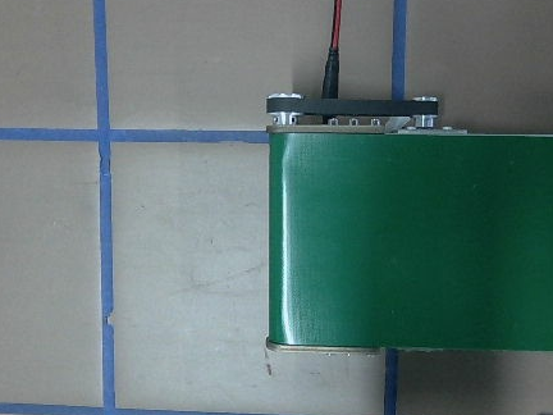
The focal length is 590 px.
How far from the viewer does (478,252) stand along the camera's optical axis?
1.311 feet

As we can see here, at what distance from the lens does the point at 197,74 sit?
48.2 cm

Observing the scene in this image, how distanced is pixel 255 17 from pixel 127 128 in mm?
137

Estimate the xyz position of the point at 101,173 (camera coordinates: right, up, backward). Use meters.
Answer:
(-0.144, 0.028, -0.498)

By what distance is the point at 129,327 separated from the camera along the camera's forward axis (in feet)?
1.666

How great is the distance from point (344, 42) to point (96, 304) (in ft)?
0.978

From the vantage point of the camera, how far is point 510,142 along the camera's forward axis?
392 millimetres

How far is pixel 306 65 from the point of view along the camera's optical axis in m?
0.472

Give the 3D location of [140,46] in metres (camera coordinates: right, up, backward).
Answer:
(-0.109, 0.129, -0.485)

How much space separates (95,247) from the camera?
0.504 metres

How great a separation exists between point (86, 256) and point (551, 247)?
0.363 m

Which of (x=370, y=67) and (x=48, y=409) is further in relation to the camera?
(x=48, y=409)

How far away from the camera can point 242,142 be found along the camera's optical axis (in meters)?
0.483

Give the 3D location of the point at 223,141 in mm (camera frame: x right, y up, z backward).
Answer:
(-43, 53, -485)

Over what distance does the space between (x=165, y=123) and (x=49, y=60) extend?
0.107 m

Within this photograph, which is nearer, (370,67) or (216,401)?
(370,67)

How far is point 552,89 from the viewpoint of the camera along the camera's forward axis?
0.455 meters

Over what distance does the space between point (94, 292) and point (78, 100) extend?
160 mm

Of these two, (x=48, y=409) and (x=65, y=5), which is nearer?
(x=65, y=5)

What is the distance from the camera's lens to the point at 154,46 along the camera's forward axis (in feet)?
1.586

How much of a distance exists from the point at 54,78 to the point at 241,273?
0.220m
